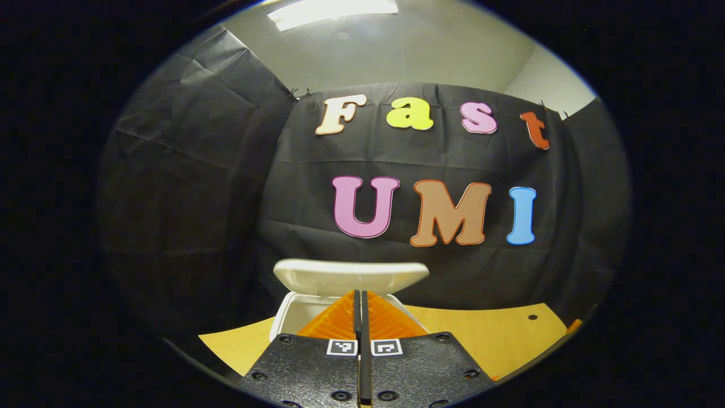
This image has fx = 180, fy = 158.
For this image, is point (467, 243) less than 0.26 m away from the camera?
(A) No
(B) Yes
A
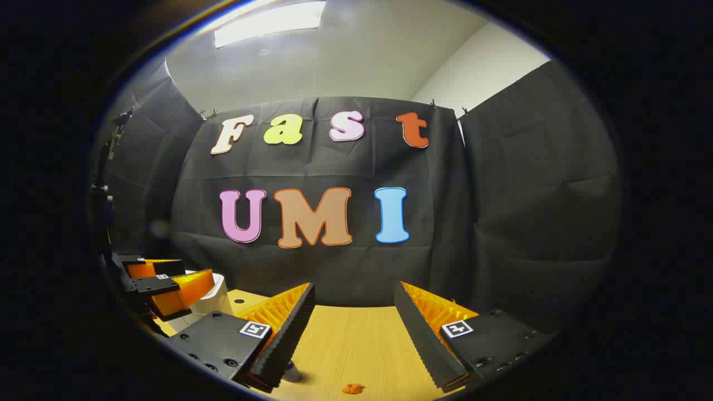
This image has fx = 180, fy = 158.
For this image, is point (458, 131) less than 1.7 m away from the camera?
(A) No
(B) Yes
B
